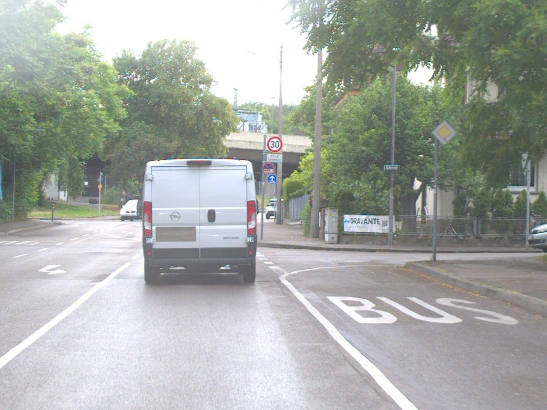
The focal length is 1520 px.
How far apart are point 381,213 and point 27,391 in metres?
45.9

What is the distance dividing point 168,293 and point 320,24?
11.2 m

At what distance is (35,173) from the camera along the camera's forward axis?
79.1 m

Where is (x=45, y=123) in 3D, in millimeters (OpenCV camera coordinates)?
(-10308, -3669, 68781)

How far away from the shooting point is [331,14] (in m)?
33.6

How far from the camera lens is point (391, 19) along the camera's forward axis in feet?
108

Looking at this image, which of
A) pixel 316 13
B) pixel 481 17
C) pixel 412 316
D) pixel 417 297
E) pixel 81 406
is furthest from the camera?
pixel 316 13

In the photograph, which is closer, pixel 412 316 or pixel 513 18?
pixel 412 316

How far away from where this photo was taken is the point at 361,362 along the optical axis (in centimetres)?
1444

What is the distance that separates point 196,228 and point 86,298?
3586 mm

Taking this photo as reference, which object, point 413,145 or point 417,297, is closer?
point 417,297

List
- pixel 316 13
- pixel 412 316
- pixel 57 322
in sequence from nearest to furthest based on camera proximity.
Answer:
pixel 57 322, pixel 412 316, pixel 316 13

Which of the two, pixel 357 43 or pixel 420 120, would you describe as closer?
pixel 357 43

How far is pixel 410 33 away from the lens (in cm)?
3293

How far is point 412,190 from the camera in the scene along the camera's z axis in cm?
6026

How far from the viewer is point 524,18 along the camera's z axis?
91.3 ft

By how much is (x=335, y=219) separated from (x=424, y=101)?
8472mm

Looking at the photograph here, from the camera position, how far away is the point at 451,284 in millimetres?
28107

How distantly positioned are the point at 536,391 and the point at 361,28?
21459 millimetres

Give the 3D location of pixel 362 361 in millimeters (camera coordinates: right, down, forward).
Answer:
(847, 1482, 14515)

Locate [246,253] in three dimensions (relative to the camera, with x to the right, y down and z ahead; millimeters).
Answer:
(-462, 835, 26179)

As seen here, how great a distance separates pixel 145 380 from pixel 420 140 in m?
36.9

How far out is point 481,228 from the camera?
5233cm
